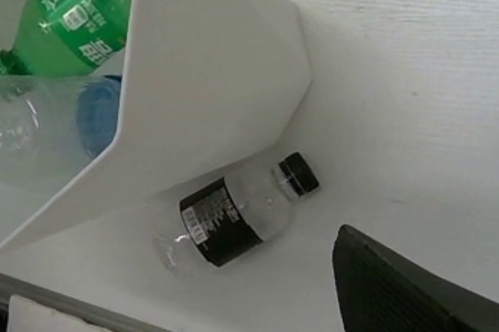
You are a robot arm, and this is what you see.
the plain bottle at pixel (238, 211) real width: 5.7 cm.
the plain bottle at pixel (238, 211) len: 13.2 cm.
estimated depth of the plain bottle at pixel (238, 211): 43.0 cm.
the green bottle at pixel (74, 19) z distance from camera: 34.7 cm.
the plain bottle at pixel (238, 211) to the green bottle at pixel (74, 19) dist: 18.1 cm.
